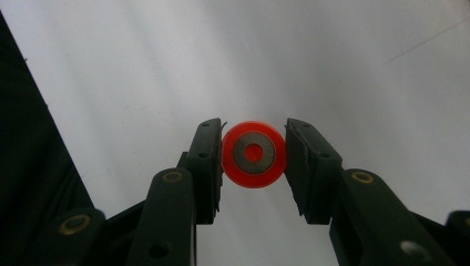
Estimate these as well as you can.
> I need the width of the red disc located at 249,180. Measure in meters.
About 0.023 meters.
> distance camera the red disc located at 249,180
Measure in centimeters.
About 8.5 centimeters.
